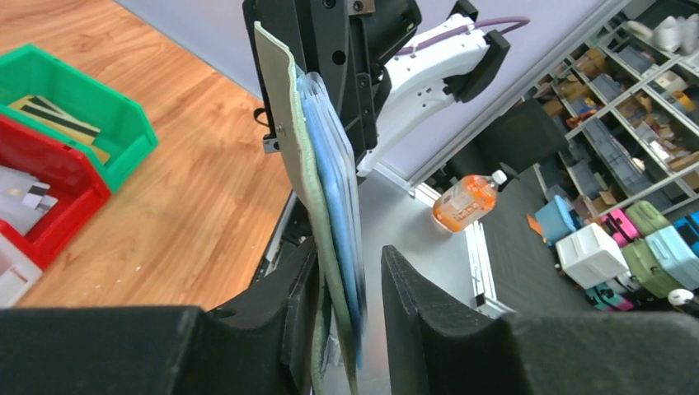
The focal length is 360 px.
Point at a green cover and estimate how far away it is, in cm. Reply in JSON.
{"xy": [649, 273], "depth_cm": 317.2}
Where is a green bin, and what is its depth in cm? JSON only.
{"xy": [35, 74], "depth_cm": 46.2}
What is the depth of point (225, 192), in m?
0.60
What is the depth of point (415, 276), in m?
0.10
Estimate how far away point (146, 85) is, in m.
0.63
